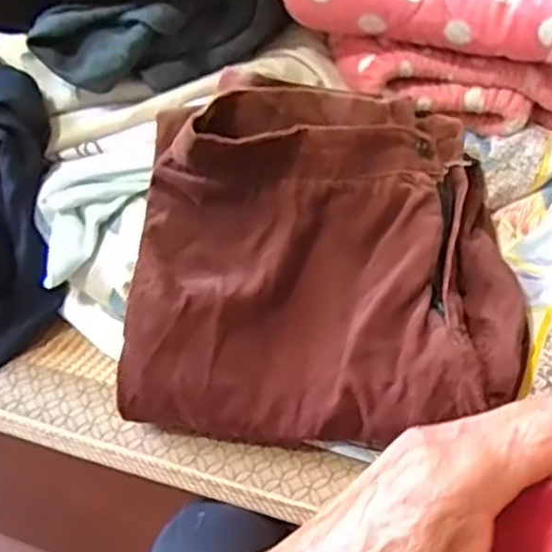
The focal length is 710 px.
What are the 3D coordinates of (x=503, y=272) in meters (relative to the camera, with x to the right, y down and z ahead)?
(0.148, -0.002, 0.446)

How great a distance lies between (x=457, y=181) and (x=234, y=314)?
177 millimetres

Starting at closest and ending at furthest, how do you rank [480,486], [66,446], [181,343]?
1. [480,486]
2. [181,343]
3. [66,446]

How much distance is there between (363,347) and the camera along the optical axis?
43.6cm

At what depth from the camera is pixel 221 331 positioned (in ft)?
1.49

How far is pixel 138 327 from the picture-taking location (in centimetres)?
45.1

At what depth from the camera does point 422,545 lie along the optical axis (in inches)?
6.84

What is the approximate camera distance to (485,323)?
44.6cm

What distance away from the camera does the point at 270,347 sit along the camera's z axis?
1.499ft

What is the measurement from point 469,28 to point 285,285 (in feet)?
0.71

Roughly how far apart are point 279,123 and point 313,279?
4.11 inches

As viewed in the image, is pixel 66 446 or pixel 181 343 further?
pixel 66 446

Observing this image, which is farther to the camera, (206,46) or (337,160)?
(206,46)

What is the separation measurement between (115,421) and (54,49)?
270 millimetres

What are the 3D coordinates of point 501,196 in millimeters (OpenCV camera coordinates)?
(167, -59, 513)

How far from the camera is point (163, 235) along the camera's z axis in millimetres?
465

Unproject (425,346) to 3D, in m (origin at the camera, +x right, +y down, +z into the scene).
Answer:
(0.093, 0.044, 0.430)

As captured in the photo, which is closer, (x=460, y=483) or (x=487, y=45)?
(x=460, y=483)

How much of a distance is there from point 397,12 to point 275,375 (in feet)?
0.87

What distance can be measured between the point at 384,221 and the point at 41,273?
24.4 centimetres

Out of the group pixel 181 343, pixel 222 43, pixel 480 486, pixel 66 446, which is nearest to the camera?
pixel 480 486

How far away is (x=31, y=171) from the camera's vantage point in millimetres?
515

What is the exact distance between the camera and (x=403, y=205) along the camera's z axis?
47.2cm
